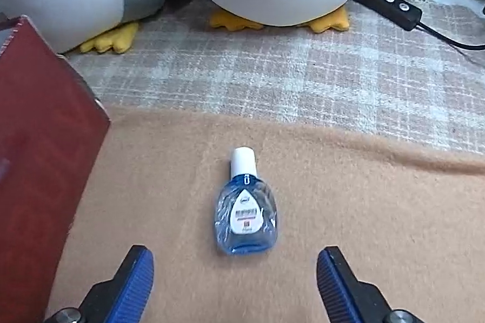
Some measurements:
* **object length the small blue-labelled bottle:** 2.2 inches
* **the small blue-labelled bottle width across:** 1.1 inches
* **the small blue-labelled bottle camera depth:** 6.2 inches
